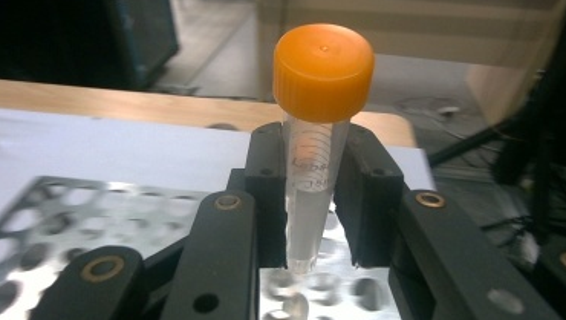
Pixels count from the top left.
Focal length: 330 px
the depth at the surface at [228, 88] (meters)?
1.855 meters
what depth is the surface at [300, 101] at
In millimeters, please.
62 millimeters
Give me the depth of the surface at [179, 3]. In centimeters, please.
302.1 centimeters
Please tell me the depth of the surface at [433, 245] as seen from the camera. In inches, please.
2.4 inches
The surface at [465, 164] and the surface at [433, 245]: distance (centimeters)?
155.9 centimeters
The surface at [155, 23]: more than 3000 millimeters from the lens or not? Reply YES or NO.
NO
